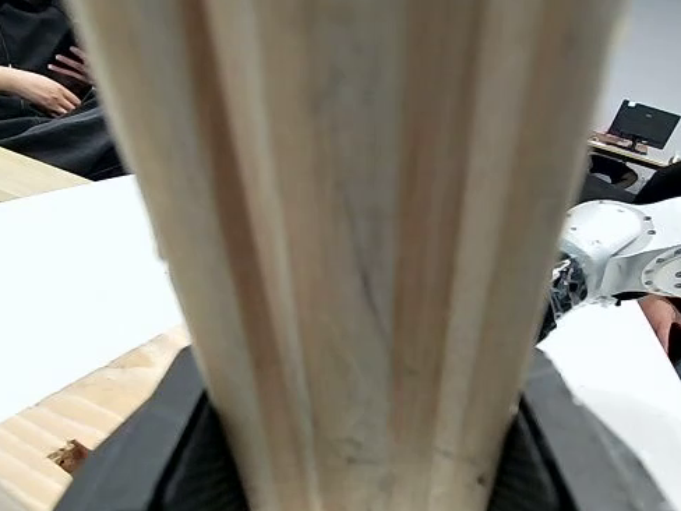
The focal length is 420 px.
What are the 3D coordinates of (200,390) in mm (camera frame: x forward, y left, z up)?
(67, 22, -22)

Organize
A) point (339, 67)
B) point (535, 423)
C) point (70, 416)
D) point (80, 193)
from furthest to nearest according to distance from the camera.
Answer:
point (80, 193) > point (70, 416) > point (535, 423) > point (339, 67)

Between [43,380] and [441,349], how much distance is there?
29.2 cm

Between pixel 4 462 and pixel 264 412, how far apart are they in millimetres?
209

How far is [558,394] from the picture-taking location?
6.5cm

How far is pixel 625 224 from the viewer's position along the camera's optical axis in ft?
0.962

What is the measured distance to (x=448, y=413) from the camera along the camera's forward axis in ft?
0.195

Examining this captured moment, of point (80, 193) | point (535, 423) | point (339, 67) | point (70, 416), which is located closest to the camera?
point (339, 67)

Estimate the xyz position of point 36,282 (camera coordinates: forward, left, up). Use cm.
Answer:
(34.4, 24.1, -2.2)

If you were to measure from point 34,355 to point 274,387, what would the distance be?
29.3cm

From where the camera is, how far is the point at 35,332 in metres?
0.297

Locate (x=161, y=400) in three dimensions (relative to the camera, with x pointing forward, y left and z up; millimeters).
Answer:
(66, 28, -23)

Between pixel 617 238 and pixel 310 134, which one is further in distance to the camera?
pixel 617 238

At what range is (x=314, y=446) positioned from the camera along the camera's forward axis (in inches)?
2.48

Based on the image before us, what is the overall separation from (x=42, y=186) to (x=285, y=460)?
1.941 feet

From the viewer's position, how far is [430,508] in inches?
2.66

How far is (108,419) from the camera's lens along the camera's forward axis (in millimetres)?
223

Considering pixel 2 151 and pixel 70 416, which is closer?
pixel 70 416

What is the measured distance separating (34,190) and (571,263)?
570 millimetres

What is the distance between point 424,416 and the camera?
0.060 metres

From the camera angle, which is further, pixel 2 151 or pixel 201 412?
pixel 2 151

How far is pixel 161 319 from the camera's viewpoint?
1.111 feet

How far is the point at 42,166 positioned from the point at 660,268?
693mm
